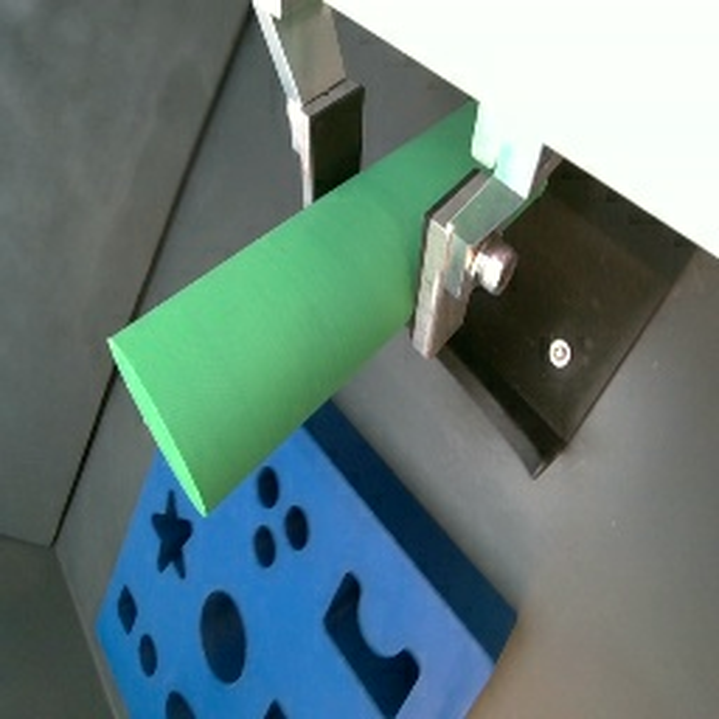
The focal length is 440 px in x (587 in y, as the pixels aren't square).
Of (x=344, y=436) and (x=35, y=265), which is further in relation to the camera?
(x=35, y=265)

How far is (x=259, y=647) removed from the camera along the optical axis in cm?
25.8

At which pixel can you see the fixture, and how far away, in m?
[594, 304], 0.210 m

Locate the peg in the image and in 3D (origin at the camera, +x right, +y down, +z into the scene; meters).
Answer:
[282, 332], at (-0.018, -0.006, 0.118)

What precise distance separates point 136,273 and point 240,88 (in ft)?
0.517

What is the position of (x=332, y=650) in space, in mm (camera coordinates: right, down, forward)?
(-10, 114, 231)

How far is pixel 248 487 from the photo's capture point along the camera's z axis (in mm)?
267

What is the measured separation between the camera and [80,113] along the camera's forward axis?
35.1 cm

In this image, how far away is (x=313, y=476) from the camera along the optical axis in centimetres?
24.1

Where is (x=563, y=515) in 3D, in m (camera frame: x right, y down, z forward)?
(0.107, 0.058, 0.220)

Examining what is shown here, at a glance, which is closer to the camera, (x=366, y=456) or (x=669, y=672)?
(x=669, y=672)

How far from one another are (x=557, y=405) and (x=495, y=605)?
0.271 ft

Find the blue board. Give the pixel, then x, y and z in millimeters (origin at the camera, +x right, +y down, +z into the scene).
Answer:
(282, 596), at (-39, 100, 250)

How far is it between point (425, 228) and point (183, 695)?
0.290 m

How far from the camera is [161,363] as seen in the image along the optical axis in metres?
0.103

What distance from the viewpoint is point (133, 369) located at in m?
0.101

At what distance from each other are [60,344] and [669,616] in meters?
0.480

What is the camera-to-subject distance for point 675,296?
19.8 cm

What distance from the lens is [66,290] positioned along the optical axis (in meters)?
0.396

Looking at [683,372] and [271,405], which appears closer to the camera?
[271,405]
